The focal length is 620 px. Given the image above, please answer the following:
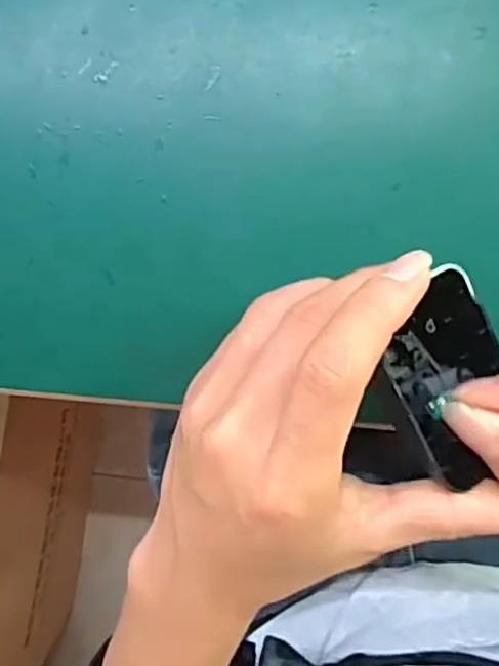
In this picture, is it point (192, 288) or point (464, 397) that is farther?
point (192, 288)

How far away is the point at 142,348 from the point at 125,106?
11.9cm

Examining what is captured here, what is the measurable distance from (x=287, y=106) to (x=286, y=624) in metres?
0.307

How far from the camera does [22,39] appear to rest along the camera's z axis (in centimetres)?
28.9

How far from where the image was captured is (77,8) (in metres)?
0.287

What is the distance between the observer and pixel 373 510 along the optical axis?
22.9 cm

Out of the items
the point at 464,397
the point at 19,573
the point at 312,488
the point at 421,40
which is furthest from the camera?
the point at 19,573

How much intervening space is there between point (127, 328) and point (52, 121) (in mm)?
111

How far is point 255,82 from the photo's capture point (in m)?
0.285

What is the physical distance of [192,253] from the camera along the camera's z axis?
0.296m

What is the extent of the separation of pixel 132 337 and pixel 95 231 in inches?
2.17

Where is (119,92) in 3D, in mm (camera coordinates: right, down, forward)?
(-64, -119, 290)

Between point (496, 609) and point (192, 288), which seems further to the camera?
point (496, 609)

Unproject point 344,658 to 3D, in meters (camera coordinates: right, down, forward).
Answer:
(0.050, 0.175, 0.376)

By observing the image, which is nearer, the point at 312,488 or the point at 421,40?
the point at 312,488

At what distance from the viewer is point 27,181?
298 mm

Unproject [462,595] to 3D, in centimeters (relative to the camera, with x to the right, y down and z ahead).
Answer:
(11.5, 14.1, 37.8)

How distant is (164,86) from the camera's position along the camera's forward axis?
0.288m

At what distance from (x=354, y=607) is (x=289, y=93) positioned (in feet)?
0.926

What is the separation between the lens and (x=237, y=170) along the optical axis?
291 millimetres

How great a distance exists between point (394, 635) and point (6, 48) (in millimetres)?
371

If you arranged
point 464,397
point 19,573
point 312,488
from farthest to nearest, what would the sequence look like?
point 19,573 → point 464,397 → point 312,488

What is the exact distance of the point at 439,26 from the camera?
0.918 ft
